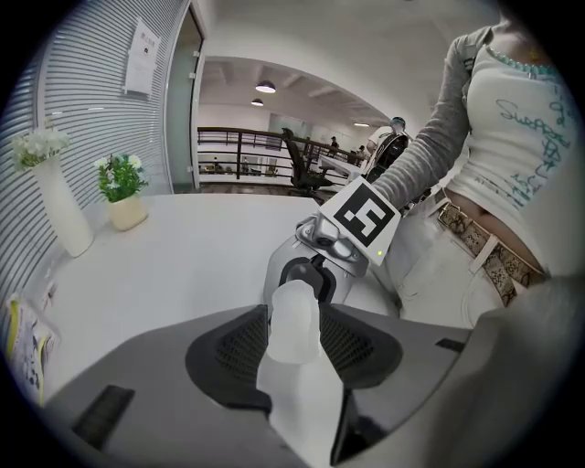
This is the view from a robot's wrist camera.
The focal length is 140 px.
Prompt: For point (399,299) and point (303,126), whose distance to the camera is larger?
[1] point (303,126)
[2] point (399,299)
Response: [1] point (303,126)

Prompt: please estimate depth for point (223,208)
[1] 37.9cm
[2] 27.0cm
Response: [1] 37.9cm

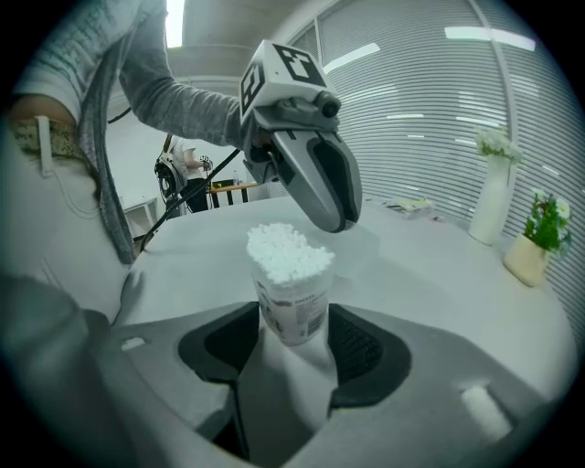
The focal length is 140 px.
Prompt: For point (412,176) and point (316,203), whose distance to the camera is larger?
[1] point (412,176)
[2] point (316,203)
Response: [1] point (412,176)

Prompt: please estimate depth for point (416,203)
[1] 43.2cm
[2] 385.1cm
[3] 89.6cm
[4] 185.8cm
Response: [1] 43.2cm

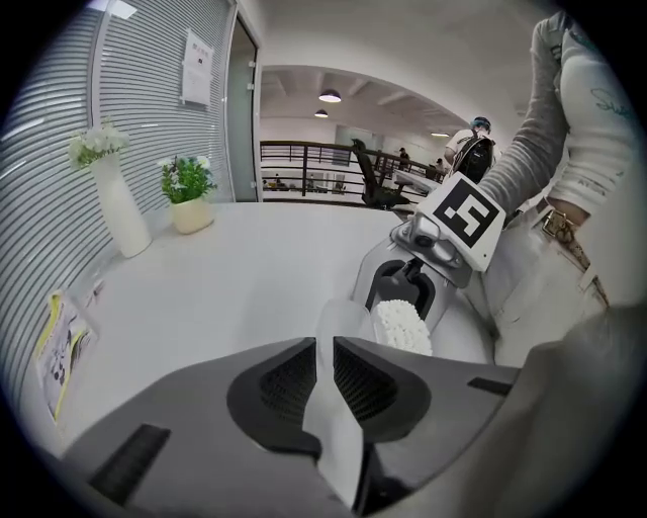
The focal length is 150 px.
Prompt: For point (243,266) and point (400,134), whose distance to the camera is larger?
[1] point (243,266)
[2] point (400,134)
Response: [2] point (400,134)

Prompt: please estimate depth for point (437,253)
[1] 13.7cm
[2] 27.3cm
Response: [1] 13.7cm

